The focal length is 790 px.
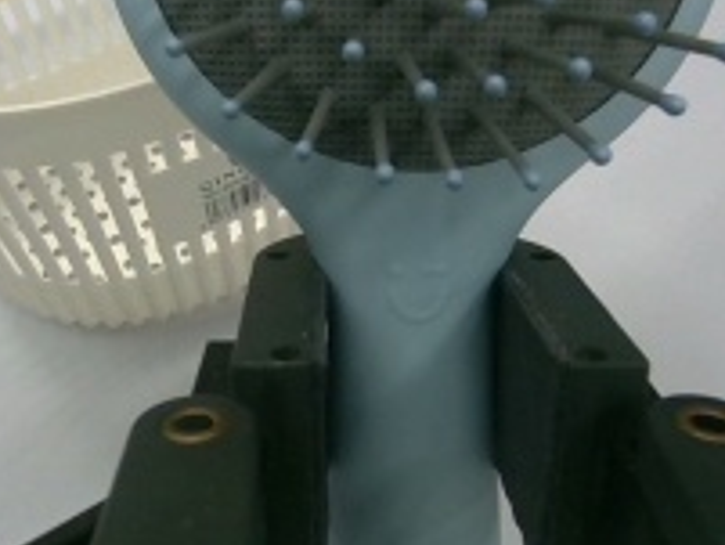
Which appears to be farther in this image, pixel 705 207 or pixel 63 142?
pixel 705 207

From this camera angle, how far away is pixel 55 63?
27.1cm

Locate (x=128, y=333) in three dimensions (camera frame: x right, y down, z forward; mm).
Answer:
(-75, 20, 250)

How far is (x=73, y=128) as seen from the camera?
165mm

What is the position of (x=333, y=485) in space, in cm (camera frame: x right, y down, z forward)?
(-0.4, 2.6, 9.6)

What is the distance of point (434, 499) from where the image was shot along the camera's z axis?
0.302ft

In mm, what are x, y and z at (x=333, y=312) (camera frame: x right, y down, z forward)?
(-3, 5, 92)

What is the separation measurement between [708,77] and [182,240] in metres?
0.230

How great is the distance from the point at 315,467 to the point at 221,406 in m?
0.012

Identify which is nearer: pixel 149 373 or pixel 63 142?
pixel 63 142

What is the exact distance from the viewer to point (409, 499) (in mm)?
92

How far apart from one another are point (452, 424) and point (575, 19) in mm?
46

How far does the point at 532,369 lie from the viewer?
0.269 feet

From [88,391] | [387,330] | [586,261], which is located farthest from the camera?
[586,261]

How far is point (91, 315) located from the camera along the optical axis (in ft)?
0.771

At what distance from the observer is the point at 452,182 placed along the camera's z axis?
0.076m

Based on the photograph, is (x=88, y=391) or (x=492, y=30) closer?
(x=492, y=30)

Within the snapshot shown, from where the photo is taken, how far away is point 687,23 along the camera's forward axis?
0.264 feet

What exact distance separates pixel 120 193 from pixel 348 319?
11.4 cm

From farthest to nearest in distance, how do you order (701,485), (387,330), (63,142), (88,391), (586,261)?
(586,261), (88,391), (63,142), (387,330), (701,485)

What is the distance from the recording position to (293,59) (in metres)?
0.080

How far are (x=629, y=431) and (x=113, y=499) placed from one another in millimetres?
48

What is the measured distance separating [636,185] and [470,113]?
0.226m
